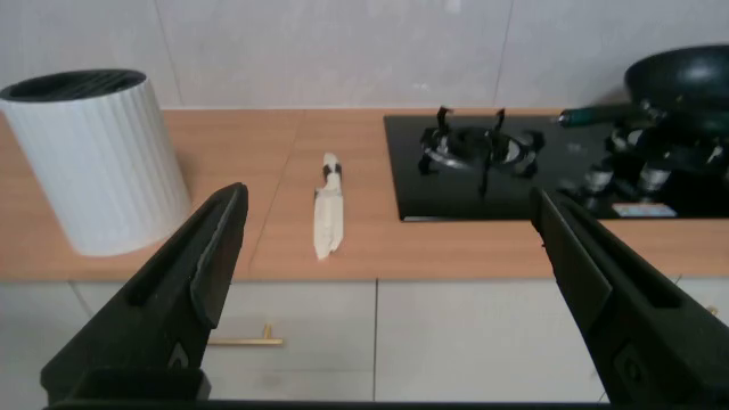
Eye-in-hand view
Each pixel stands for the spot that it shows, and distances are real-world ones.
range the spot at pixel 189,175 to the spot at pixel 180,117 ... 31.8 centimeters
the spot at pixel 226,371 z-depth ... 61.1 centimeters
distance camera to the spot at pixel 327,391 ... 66.1 centimeters
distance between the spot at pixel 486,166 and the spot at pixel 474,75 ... 37.1 centimeters
